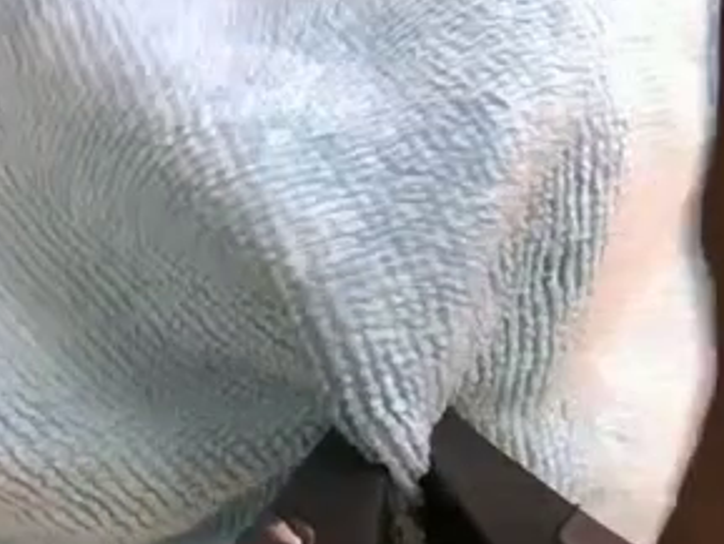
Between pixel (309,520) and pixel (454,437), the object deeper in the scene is pixel (454,437).
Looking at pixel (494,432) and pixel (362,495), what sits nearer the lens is pixel (362,495).
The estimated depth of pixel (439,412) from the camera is 9.7 cm.
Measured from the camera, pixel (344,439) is 9.1 cm away.
